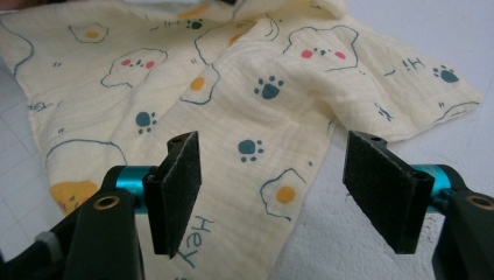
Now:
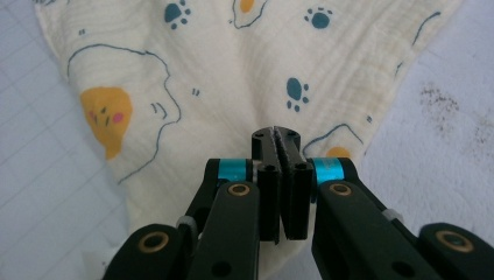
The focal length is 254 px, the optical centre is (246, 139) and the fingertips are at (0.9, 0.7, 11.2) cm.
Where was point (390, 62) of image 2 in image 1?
[324, 120]
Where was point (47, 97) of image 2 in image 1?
[21, 192]
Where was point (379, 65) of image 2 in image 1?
[315, 124]
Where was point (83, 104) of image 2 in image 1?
[53, 196]
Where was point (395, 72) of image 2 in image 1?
[327, 131]
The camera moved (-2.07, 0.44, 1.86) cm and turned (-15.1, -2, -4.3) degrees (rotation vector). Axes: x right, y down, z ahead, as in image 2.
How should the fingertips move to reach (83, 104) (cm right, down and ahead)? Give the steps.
Same point in image 1: (53, 196)
Lens distortion: small, but the shift is too small to rely on once the turn is undone
Depth ≈ 12.9 cm
Right of the camera = (x - centre x) * depth / focal length = (83 - 246) * 12.9 / 254 = -8.3 cm
Down from the camera = (y - centre y) * depth / focal length = (104 - 139) * 12.9 / 254 = -1.8 cm
Offset = (right, down, depth) - fingertips = (-8.3, -1.8, 12.9) - (0.9, 0.7, 11.2) = (-9.2, -2.5, 1.7) cm
Is that point where the fingertips would close? no
